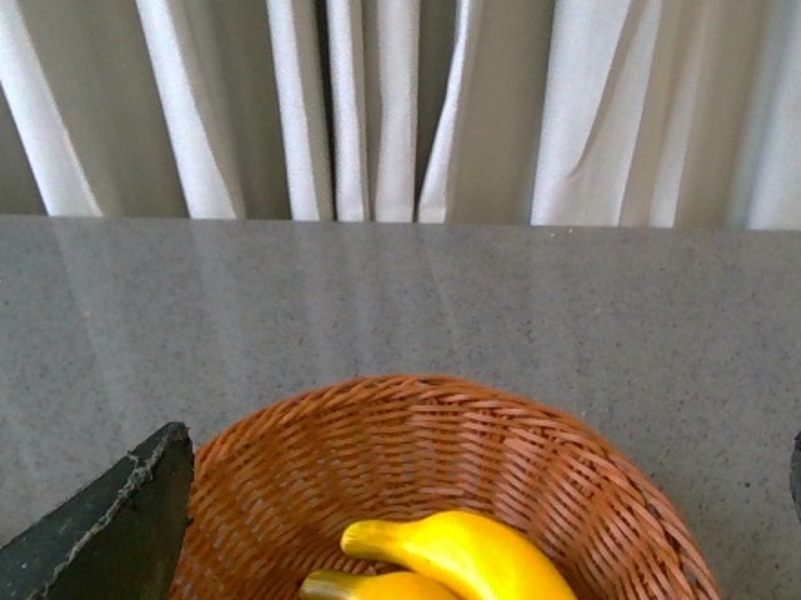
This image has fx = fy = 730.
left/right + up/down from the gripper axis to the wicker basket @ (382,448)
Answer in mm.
left 34 millimeters / down 183 millimeters

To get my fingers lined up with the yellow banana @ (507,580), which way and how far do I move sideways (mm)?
right 21 millimeters

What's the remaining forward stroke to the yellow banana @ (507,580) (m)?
about 0.110 meters

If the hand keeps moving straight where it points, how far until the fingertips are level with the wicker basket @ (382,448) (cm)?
about 19.8 centimeters

